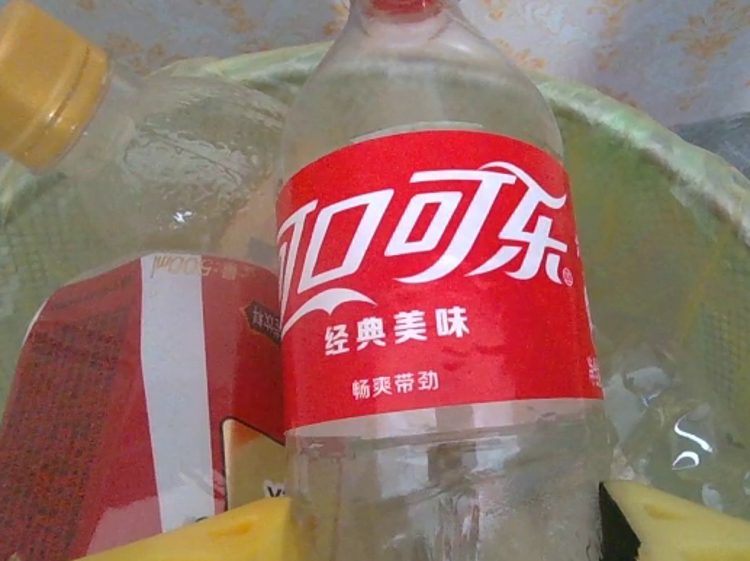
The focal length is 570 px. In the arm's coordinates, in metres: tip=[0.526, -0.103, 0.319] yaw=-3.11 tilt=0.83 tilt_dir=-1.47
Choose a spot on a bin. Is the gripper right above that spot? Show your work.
Bin: pixel (736, 244)
Spot straight below the gripper: (445, 513)
Gap right in the image ≈ 0.068 m
Gap up in the image ≈ 0.059 m
Image right, in the arm's axes = (cos(yaw), sin(yaw)) = (cos(-3.11), sin(-3.11)) = (-1.000, -0.032)
Image up, in the arm's axes = (-sin(yaw), cos(yaw)) = (0.032, -1.000)
Move = gap right × image right + gap up × image up = 0.068 × (-1.000, -0.032) + 0.059 × (0.032, -1.000) = (-0.066, -0.061) m
New position = tip + move = (0.526, -0.103) + (-0.066, -0.061) = (0.460, -0.164) m
Length of the move = √((-0.066)² + (-0.061)²) = 0.090 m
Lined up (within 0.02 m)? 0.090 ≥ 0.02, so no
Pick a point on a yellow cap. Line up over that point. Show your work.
Yellow cap: pixel (39, 77)
Spot straight below the gripper: (445, 513)
Gap right in the image ≈ -0.076 m
Gap up in the image ≈ 0.079 m
Image right, in the arm's axes = (cos(yaw), sin(yaw)) = (cos(-3.11), sin(-3.11)) = (-1.000, -0.032)
Image up, in the arm's axes = (-sin(yaw), cos(yaw)) = (0.032, -1.000)
Move = gap right × image right + gap up × image up = -0.076 × (-1.000, -0.032) + 0.079 × (0.032, -1.000) = (0.079, -0.077) m
New position = tip + move = (0.526, -0.103) + (0.079, -0.077) = (0.605, -0.180) m
Length of the move = √(0.079² + (-0.077)²) = 0.110 m
Lined up before moving (within 0.02 m)? 0.110 ≥ 0.02, so no
